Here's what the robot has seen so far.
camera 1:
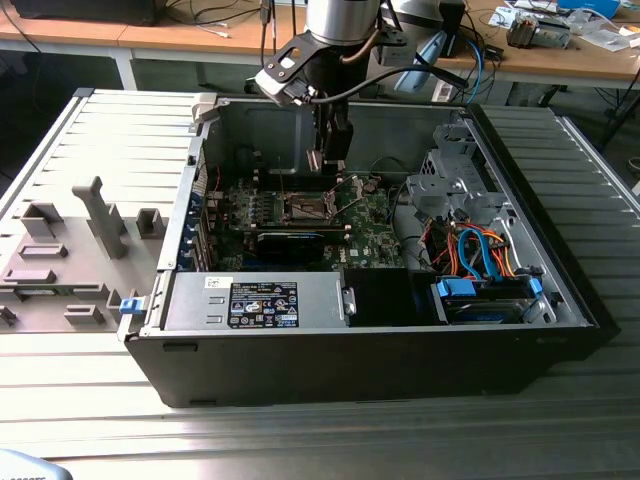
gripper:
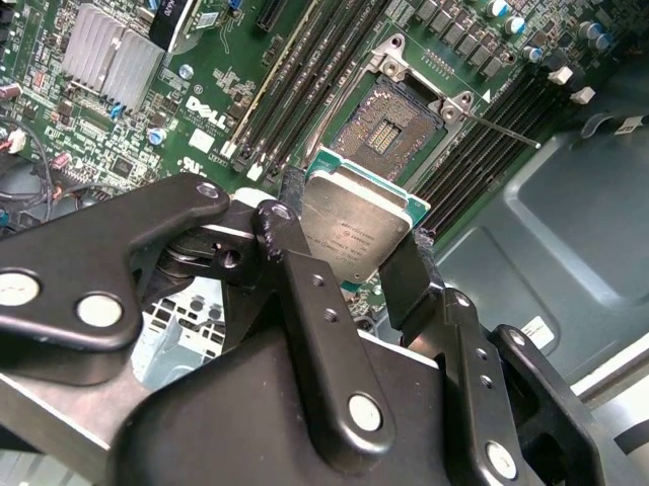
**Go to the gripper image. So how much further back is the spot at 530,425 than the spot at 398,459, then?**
Relative to the camera, the spot at 530,425 is deeper than the spot at 398,459 by 1.3 in.

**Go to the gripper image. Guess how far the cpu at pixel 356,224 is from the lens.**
Looking through the camera, the cpu at pixel 356,224 is about 5.7 in away.

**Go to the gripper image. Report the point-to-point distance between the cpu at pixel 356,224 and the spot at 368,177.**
Going straight from the cpu at pixel 356,224 to the spot at 368,177 covers 0.7 in.

